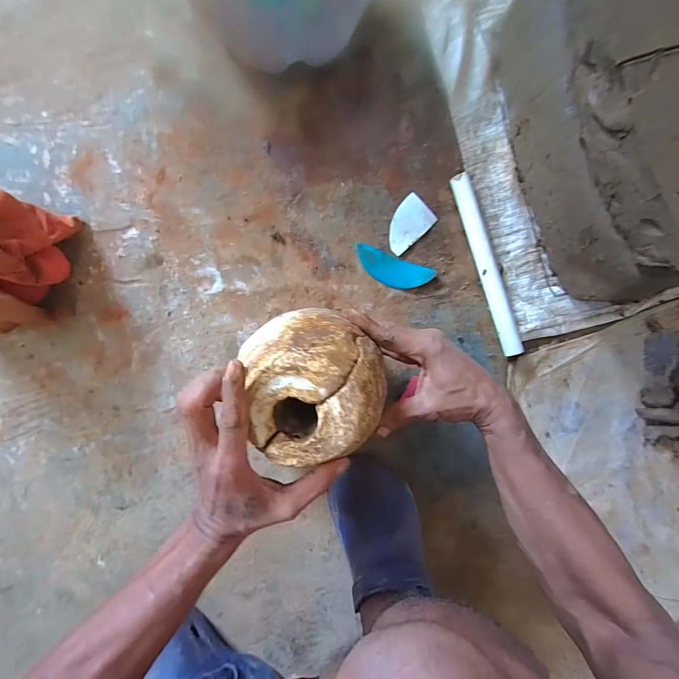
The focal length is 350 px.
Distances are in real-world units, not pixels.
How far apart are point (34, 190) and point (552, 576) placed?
0.749 m

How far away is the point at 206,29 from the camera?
471mm

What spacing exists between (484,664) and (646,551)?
566 mm

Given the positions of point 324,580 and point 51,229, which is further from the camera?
point 324,580

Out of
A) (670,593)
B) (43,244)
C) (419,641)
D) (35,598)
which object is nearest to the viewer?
(419,641)

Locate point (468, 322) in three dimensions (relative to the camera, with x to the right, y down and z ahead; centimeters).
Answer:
(19.2, -2.5, 51.4)

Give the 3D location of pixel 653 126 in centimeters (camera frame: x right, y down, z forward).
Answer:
(28.8, -19.5, 31.8)

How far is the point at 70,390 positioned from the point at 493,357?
59.6 cm

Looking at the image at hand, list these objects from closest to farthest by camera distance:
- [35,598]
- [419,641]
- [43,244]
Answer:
[419,641]
[43,244]
[35,598]

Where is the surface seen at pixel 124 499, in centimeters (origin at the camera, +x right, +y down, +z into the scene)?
(-29.4, 21.9, 47.3)

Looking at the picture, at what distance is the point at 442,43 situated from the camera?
498 mm

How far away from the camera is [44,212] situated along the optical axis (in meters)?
0.431

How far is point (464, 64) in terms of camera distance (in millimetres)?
499

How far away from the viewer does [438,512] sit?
1.698 ft

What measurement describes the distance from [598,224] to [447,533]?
455mm

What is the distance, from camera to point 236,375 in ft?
0.807

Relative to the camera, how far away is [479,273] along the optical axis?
19.69 inches

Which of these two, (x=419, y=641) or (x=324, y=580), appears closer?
(x=419, y=641)

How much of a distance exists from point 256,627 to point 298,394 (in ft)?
1.416

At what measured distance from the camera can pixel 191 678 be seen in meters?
0.406

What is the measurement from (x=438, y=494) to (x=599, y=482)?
0.234 meters

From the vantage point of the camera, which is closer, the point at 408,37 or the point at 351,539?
the point at 351,539

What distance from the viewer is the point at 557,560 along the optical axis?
0.311 meters
